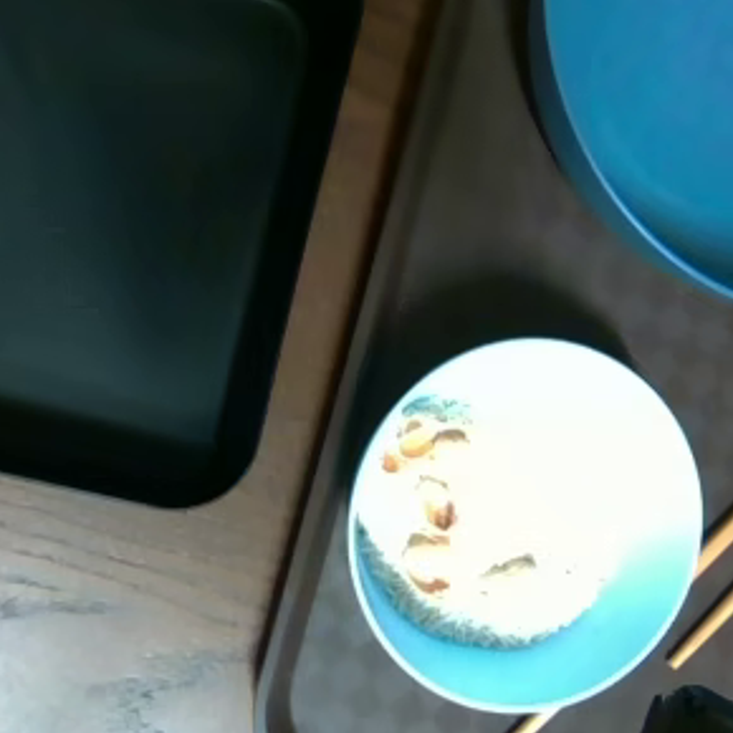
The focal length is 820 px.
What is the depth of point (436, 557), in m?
0.291
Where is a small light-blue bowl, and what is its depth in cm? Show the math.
Location: (617, 448)
Edge pixels: (524, 339), (524, 711)
Span in pixels = 711 - 339 = 372 px
Actual span ≈ 12.3 cm
Distance = focal length · actual span / span in pixels = 820 · 12.3 / 372 = 27.1 cm
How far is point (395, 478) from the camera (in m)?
0.289
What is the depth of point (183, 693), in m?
0.297
